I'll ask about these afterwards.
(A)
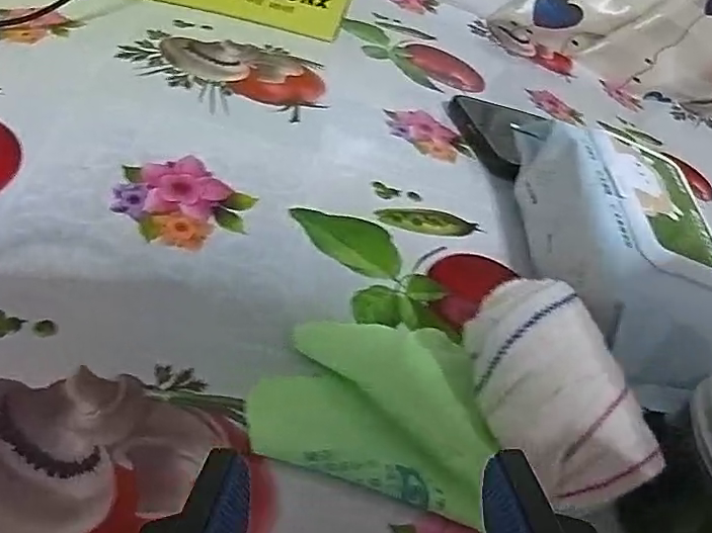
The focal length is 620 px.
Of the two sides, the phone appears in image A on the right.
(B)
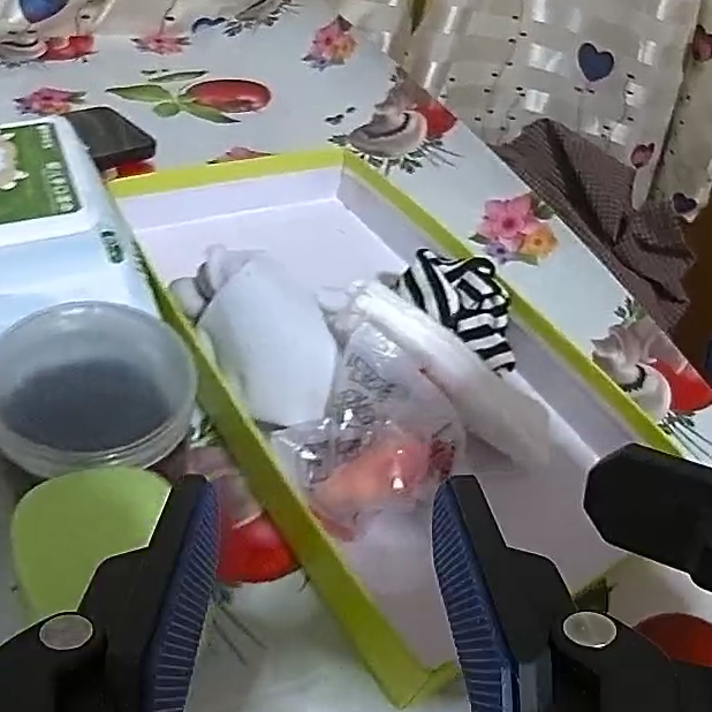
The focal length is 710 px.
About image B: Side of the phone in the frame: left.
